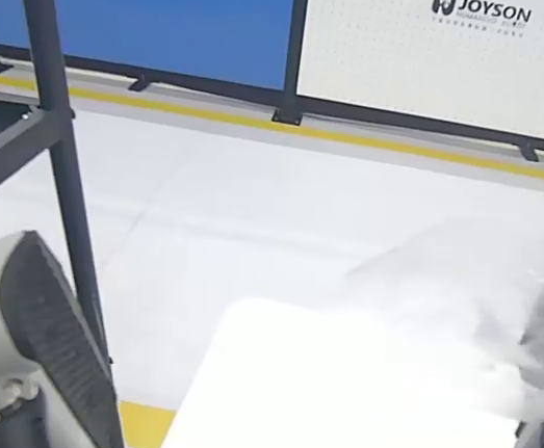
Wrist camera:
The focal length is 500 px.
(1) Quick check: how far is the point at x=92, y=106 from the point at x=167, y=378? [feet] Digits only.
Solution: 5
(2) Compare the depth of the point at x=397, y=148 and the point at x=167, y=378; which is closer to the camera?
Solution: point at x=167, y=378
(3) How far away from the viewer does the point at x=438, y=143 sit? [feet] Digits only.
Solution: 8
